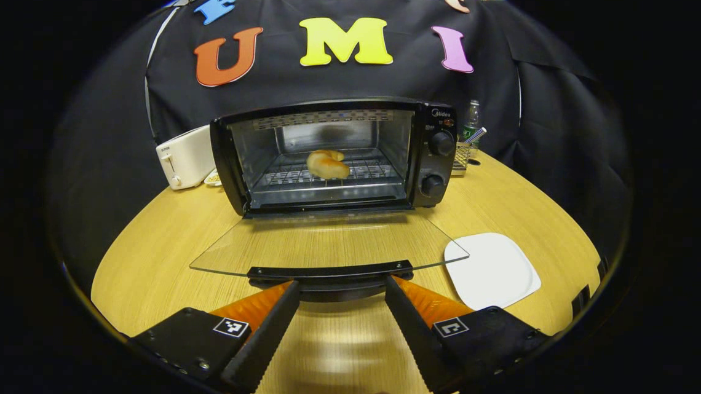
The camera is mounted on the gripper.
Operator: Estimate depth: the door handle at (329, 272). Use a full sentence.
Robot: The camera sees the door handle at (329, 272) at a depth of 14.2 cm.
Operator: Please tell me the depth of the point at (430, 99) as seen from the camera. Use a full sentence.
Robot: The camera is separated from the point at (430, 99) by 59.2 cm.
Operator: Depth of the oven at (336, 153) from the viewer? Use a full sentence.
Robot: The distance between the lens and the oven at (336, 153) is 29.8 cm.
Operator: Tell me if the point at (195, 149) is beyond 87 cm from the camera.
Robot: No
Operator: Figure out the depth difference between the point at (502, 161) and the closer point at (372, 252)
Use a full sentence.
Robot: The point at (502, 161) is more remote from the camera than the point at (372, 252) by 49.1 cm.
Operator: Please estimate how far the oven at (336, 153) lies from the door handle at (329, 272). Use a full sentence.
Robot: In the real scene, the oven at (336, 153) and the door handle at (329, 272) are separated by 21.2 cm, point to point.
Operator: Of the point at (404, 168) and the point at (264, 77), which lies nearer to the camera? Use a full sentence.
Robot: Measured from the camera, the closer of the point at (404, 168) and the point at (264, 77) is the point at (404, 168).
